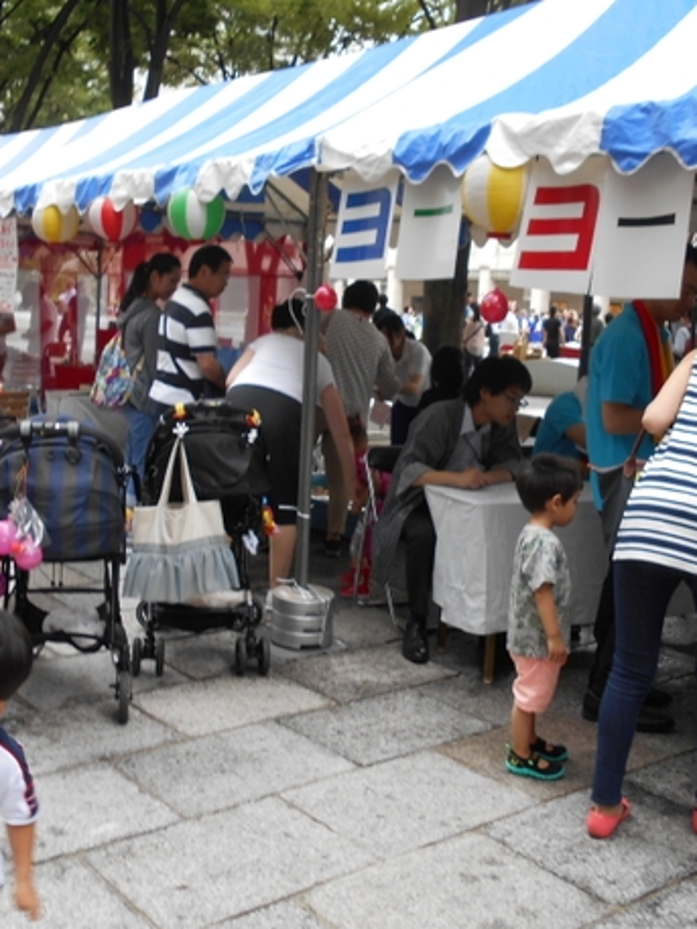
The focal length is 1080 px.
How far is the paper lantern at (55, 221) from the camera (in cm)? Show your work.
Endpoints: (31, 222), (80, 222)
Real span ≈ 35.3 cm
Span in the image = 80 - 31 = 49 px
Depth = focal length · real span / span in the image = 1080 · 35.3 / 49 = 778.0 cm
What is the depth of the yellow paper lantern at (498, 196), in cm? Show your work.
Endpoints: (488, 157), (488, 236)
Real span ≈ 30.5 cm
Span in the image = 236 - 157 = 79 px
Depth = focal length · real span / span in the image = 1080 · 30.5 / 79 = 417.0 cm
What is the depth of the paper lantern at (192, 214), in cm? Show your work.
Endpoints: (166, 213), (225, 213)
Real span ≈ 31.2 cm
Span in the image = 225 - 166 = 59 px
Depth = focal length · real span / span in the image = 1080 · 31.2 / 59 = 571.1 cm
